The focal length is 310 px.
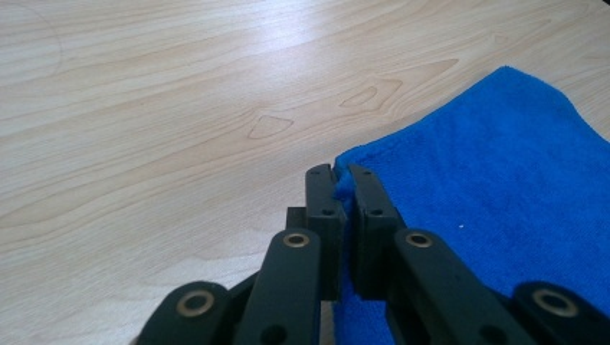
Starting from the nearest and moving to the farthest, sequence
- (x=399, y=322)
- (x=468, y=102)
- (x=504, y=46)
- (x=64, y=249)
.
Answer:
(x=399, y=322), (x=64, y=249), (x=468, y=102), (x=504, y=46)

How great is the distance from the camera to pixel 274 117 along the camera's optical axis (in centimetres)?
19.8

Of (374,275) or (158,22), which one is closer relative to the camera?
(374,275)

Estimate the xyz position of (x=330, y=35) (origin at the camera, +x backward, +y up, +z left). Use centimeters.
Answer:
(-25.2, 11.1, -2.0)

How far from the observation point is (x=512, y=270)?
0.182 meters

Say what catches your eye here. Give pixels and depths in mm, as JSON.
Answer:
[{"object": "blue cloth", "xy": [488, 187], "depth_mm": 206}]

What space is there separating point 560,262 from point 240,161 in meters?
0.201

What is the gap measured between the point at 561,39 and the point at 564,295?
38.7cm

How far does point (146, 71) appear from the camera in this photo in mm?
196

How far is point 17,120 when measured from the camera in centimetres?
16.3

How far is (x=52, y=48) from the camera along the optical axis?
0.190 meters

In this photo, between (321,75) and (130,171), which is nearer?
(130,171)

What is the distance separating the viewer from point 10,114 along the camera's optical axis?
0.536 ft

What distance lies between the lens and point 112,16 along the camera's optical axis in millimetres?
214

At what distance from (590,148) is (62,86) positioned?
366 mm

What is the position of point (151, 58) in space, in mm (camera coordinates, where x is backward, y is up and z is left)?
(-202, 75, 100)

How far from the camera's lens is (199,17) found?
0.231m
